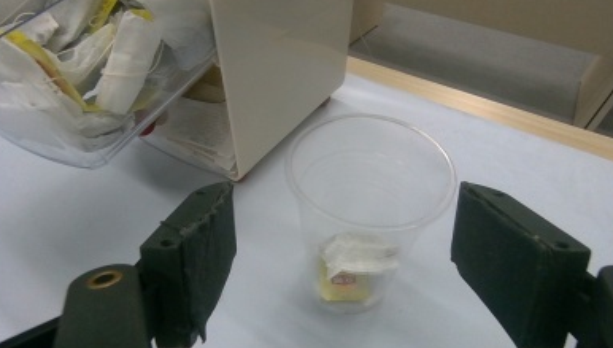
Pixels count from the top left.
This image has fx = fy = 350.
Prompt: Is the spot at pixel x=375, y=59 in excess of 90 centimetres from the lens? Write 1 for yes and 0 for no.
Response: 1

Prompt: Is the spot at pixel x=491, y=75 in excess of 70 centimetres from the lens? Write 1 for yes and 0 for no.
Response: 1

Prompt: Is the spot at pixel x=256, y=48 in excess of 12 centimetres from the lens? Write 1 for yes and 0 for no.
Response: 1

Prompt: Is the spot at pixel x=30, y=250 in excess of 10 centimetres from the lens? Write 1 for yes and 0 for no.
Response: 1

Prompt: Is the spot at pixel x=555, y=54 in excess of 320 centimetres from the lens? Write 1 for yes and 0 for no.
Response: 0

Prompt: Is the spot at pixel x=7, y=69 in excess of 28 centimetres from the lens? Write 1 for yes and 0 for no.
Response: 0

